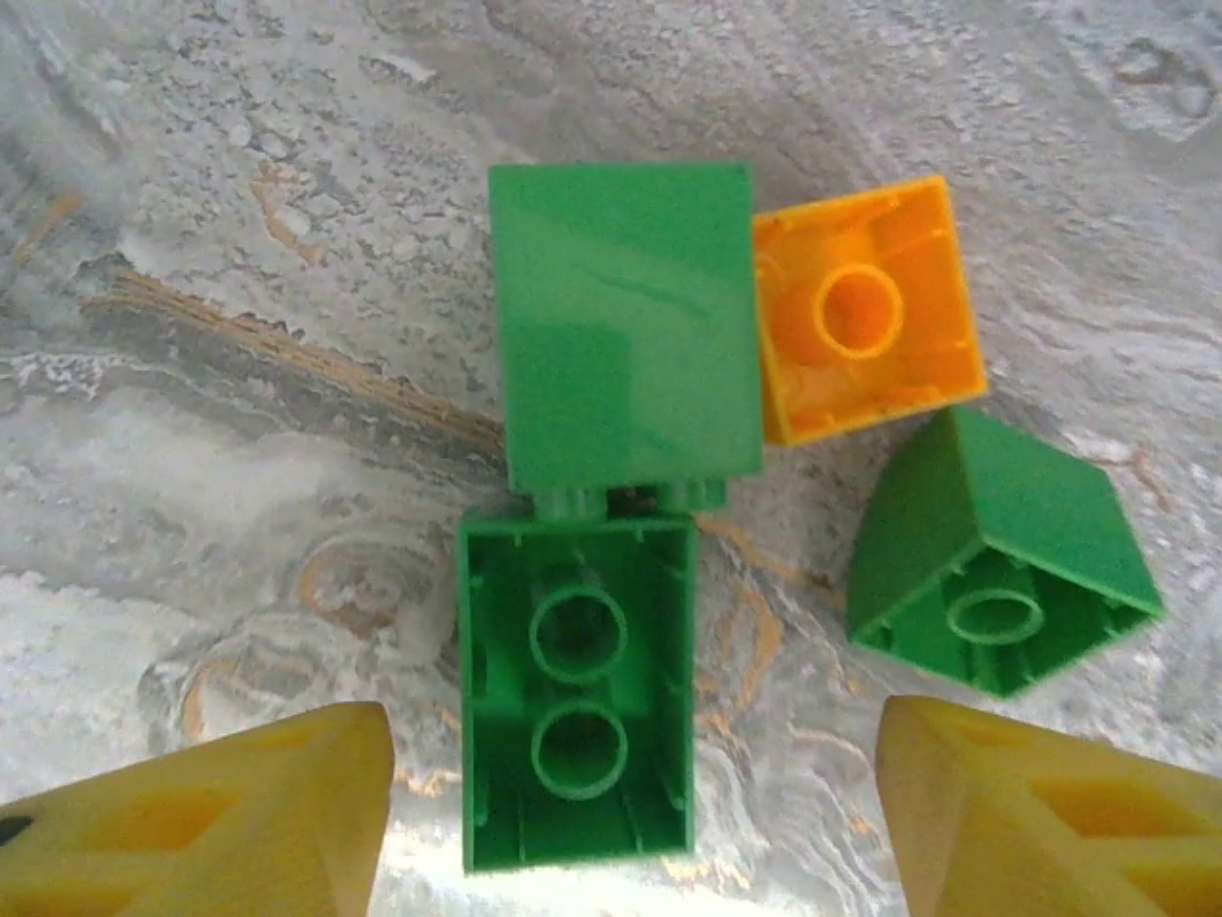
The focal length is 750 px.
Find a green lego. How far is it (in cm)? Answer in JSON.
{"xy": [999, 568], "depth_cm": 10.9}
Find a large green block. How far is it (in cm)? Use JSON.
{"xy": [575, 619], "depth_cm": 10.8}
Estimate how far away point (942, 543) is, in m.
0.106
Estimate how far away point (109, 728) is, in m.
0.113
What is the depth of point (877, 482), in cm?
13.0
